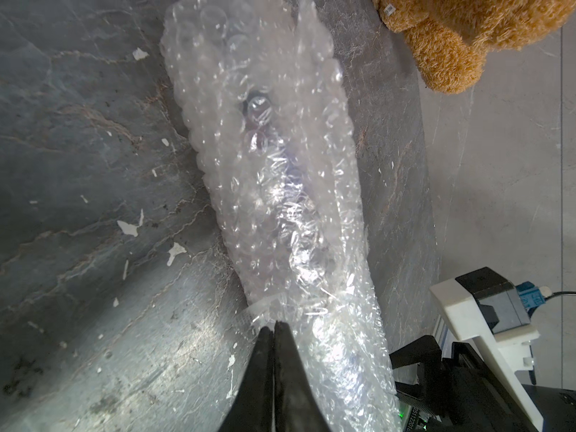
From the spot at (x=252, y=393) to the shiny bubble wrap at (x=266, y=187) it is 0.062 m.
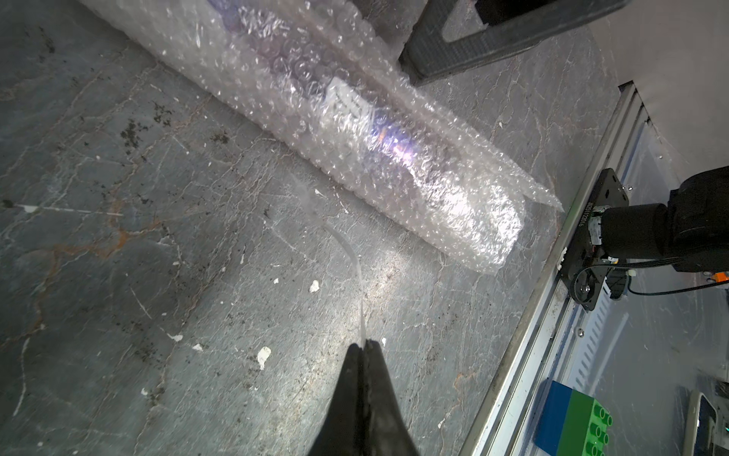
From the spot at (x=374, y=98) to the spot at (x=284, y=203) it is 0.090 m.
